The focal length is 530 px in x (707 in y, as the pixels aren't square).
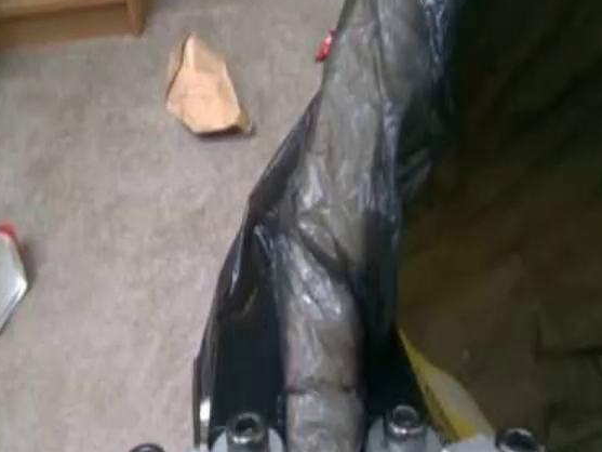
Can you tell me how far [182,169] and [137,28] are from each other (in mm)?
369

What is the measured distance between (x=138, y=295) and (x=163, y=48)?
489 mm

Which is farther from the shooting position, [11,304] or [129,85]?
[129,85]

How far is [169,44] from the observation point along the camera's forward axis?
3.455 ft

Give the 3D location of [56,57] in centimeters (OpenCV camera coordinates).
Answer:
(-48.5, -25.0, 104.0)

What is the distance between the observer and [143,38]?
1071 millimetres

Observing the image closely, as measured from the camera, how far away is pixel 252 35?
41.79 inches

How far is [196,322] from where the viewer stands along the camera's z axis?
26.18 inches

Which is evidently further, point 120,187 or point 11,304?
point 120,187

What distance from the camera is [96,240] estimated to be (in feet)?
2.494

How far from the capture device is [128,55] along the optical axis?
1036mm

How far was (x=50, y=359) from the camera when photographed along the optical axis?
24.89 inches

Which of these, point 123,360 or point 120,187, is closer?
point 123,360

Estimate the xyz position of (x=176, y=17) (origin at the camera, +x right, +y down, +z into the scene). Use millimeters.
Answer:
(-259, -320, 1112)

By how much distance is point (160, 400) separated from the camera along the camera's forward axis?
598 millimetres

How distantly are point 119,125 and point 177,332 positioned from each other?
37.7 centimetres

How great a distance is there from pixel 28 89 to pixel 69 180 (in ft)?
0.811

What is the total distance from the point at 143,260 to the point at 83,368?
0.149 m

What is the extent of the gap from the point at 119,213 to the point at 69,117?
9.19 inches

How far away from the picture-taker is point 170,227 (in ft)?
2.523

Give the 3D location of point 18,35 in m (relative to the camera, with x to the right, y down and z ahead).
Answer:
(-0.588, -0.299, 1.086)
